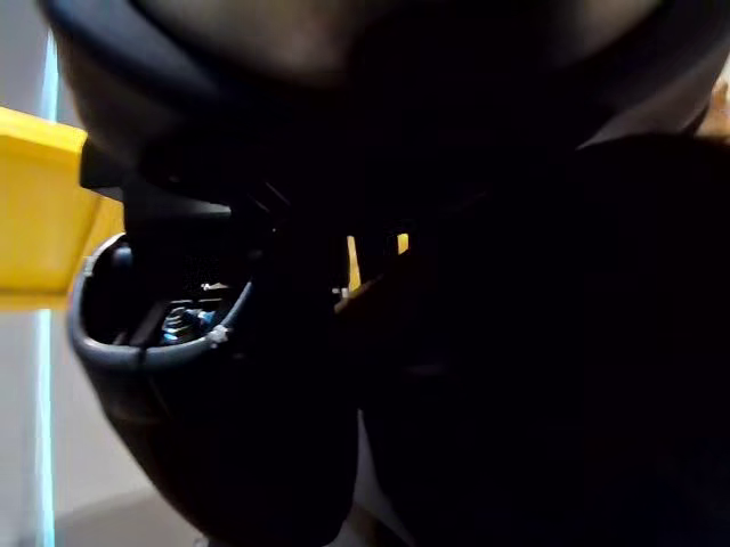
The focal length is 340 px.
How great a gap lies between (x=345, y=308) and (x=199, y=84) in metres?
0.052

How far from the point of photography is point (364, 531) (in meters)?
0.084

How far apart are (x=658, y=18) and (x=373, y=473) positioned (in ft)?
0.288

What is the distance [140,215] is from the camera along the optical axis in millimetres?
66

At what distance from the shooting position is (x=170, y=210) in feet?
0.199

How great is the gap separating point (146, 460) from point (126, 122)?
1.96 inches

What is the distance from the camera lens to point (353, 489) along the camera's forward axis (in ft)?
0.252

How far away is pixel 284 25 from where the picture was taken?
4.5 centimetres

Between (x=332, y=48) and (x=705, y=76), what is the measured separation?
5.3 cm

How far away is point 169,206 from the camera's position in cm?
6.0

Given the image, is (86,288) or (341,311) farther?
(341,311)

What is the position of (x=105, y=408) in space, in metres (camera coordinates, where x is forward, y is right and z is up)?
(0.041, -0.032, -0.015)

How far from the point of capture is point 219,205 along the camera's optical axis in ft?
0.207

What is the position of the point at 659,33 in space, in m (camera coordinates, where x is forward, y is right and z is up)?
(0.037, 0.032, 0.027)

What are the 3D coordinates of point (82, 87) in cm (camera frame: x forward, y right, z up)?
(5.1, -4.3, 2.9)

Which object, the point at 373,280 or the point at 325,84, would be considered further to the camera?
the point at 373,280

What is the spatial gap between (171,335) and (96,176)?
0.054 meters

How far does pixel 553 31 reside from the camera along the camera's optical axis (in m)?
0.042

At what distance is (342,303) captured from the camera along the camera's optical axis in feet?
0.290

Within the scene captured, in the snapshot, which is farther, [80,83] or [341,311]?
[341,311]
